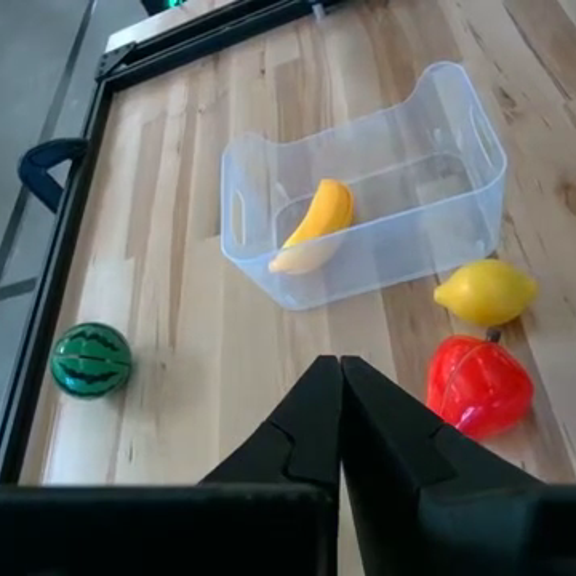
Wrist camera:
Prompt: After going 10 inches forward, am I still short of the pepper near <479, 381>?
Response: No

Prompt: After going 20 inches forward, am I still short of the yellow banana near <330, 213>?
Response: No

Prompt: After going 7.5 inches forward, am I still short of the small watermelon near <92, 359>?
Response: Yes

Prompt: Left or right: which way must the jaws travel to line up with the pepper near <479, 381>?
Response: right

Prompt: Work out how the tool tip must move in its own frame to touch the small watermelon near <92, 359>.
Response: 6.8 inches to the left, 5.1 inches down and 10.3 inches forward

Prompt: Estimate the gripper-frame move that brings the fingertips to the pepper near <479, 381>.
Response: 3.6 inches to the right, 3.6 inches down and 6.4 inches forward

